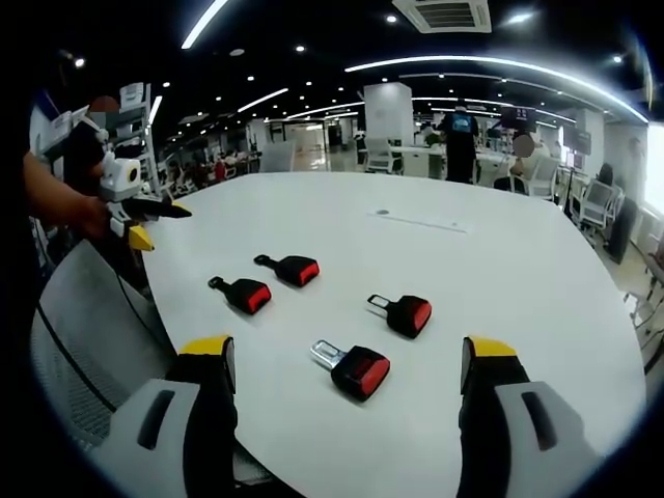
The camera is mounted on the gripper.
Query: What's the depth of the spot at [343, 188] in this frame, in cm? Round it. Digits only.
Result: 100
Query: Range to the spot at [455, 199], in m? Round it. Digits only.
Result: 0.74
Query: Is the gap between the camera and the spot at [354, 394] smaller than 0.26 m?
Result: Yes
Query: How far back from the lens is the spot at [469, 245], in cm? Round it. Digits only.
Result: 43
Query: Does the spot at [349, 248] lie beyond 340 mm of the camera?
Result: Yes
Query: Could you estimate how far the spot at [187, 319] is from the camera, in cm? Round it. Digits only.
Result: 29
